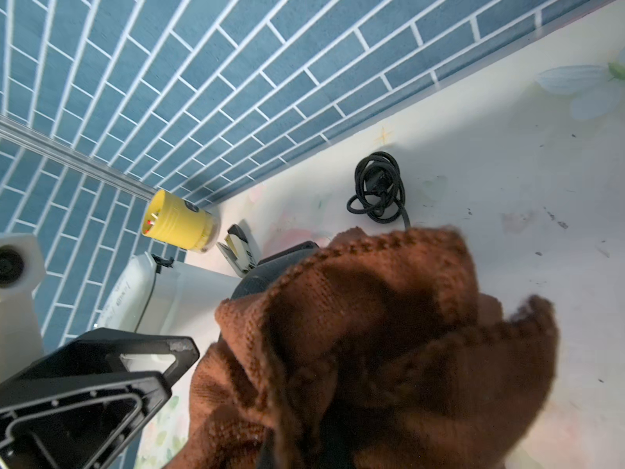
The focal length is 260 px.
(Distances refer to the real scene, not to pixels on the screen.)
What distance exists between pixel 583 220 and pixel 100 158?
3.071 ft

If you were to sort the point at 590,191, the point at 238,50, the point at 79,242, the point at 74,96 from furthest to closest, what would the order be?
1. the point at 79,242
2. the point at 74,96
3. the point at 238,50
4. the point at 590,191

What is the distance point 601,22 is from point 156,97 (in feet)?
2.131

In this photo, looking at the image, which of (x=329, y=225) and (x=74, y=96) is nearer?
(x=329, y=225)

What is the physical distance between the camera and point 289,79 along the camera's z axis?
1.505 ft

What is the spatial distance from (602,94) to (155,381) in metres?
0.461

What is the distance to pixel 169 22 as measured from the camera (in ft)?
1.258

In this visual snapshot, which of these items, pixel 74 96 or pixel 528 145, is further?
pixel 74 96

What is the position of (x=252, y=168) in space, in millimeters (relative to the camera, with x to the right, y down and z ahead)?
(-155, -156, 676)

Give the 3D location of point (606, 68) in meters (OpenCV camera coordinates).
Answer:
(0.308, -0.163, 0.302)

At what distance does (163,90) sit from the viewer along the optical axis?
48.6 cm

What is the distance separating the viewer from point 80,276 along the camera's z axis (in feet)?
2.065

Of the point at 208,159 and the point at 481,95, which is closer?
the point at 481,95

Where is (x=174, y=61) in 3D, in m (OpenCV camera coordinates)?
(-0.231, -0.269, 0.437)

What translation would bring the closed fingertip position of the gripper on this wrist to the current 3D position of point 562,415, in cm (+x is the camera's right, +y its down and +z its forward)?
(21.3, 8.7, 13.4)

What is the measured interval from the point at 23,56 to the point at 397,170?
2.132 ft

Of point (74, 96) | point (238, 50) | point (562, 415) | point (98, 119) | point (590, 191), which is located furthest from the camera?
point (98, 119)

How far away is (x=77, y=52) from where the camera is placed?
427 millimetres

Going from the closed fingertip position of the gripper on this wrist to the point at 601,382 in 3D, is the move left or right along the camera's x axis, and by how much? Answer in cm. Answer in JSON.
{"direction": "right", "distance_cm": 23.7}

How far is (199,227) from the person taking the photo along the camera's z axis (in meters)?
0.671

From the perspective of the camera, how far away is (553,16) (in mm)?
350

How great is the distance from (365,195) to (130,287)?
335mm

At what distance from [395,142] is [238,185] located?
1.542 ft

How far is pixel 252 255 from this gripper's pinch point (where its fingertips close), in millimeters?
495

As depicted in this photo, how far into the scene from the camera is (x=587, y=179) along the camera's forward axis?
0.905 feet

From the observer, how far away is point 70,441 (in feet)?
0.389

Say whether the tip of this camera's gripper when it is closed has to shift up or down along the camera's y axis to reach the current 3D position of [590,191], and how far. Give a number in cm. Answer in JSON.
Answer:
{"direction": "up", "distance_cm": 9.3}
